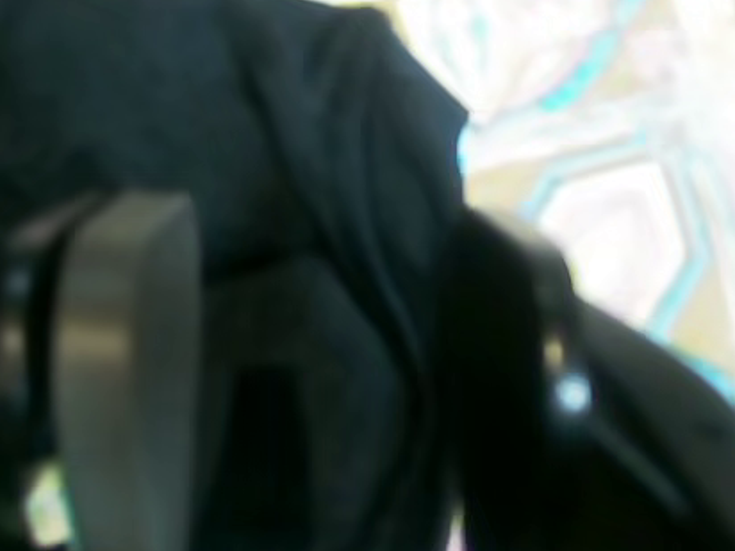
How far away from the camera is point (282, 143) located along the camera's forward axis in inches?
7.06

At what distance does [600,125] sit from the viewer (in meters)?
0.192

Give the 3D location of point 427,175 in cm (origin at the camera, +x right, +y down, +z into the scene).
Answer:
(1.0, -1.8, 17.8)

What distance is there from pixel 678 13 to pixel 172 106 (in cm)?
9.9

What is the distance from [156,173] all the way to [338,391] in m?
0.056

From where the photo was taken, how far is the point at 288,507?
0.158m

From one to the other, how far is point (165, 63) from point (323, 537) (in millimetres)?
92

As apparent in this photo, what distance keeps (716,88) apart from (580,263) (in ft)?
0.141

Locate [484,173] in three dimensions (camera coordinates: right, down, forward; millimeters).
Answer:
(22, -19, 190)

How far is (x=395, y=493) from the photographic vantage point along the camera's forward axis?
15.9 cm

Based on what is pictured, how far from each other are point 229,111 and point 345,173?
2.6 cm

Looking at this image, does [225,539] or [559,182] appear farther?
[559,182]

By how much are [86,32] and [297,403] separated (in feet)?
0.269

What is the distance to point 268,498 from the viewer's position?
15.9cm

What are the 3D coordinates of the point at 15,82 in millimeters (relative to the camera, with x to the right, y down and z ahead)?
(-67, -36, 184)

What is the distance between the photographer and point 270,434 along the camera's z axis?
161 millimetres

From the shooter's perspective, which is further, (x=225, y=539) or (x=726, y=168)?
(x=726, y=168)

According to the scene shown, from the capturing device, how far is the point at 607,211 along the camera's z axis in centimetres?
19.0

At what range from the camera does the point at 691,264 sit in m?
0.189

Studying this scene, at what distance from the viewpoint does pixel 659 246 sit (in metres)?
0.190
